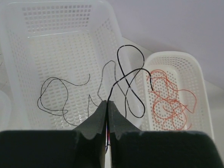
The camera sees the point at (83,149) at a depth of 0.038 m.
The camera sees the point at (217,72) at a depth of 0.567 m.
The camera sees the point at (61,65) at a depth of 0.420 m.
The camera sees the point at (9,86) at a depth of 0.366 m.
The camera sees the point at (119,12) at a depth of 0.420 m.
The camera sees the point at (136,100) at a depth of 0.384 m.
